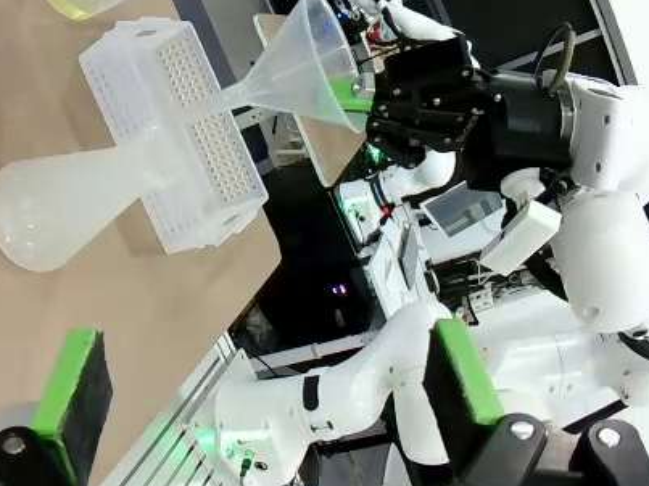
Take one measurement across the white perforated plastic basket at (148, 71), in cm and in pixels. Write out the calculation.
Real size ≈ 28.9 cm
Opposite edges: (126, 23), (224, 240)
Size in pixels = sqrt((224 - 126)^2 + (240 - 23)^2) = 238 px
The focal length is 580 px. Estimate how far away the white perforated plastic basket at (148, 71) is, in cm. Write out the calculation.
Depth = focal length * real size / size in pixels = 580 * 28.9 / 238 = 70.4 cm
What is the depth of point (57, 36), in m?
0.65
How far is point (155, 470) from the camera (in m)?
0.73
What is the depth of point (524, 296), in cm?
453.2
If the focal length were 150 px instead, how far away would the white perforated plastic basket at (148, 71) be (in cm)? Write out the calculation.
Depth = focal length * real size / size in pixels = 150 * 28.9 / 238 = 18.2 cm
